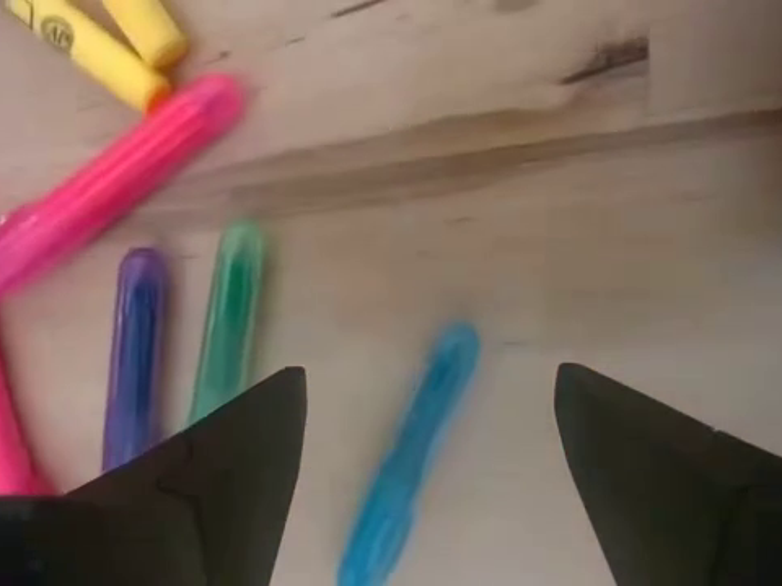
If the green marker located at (224, 363) were knocked straight sideways toward the closer of the photo's left and right edges, which edge would it head for, left or right?
Answer: left
Which way should the pink marker located at (57, 222) slide to reach the farther side edge of the photo, left or right?
Answer: right
If the green marker located at (224, 363) stays put and the blue marker located at (380, 529) is nudged sideways toward it, is the blue marker located at (380, 529) nudged left or right?
Answer: left
If the blue marker located at (380, 529) and the pink marker located at (57, 222) traded places in a tray, with the blue marker located at (380, 529) moving to where the pink marker located at (57, 222) is, which way in the image would the blue marker located at (380, 529) move, left or right?
Answer: left
